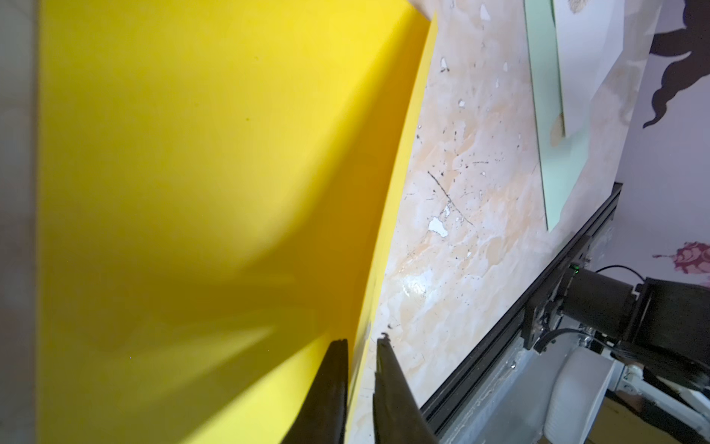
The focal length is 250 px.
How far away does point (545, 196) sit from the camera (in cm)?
24.3

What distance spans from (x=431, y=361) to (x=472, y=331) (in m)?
0.055

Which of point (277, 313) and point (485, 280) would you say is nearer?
point (277, 313)

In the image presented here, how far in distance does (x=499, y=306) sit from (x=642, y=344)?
0.503 feet

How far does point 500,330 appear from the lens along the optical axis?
260 mm

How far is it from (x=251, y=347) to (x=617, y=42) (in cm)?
40.0

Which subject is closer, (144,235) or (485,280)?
(144,235)

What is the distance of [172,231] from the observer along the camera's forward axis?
0.069 m

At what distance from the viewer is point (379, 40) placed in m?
0.090

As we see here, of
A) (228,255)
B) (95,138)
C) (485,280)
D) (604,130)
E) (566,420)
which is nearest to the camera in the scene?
(95,138)

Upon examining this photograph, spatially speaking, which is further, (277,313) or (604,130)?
(604,130)

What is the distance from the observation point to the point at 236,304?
0.085 m

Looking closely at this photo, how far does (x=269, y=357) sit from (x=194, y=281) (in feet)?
0.135

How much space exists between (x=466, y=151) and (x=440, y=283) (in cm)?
7.9

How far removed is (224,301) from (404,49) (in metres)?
0.109

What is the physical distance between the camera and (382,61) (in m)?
0.093

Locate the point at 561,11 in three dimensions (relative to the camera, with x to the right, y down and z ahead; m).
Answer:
(0.140, -0.133, 0.164)

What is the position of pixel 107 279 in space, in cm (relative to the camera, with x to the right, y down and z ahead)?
(-6.1, 1.3, 6.3)

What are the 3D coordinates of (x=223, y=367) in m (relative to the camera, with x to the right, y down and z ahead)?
(-0.045, 0.046, 0.088)

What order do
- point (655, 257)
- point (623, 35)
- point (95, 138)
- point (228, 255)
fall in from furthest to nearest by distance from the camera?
point (655, 257)
point (623, 35)
point (228, 255)
point (95, 138)

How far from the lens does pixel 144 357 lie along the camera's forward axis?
0.239 feet

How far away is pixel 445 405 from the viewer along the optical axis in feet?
0.718

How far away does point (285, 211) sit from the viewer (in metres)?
0.086
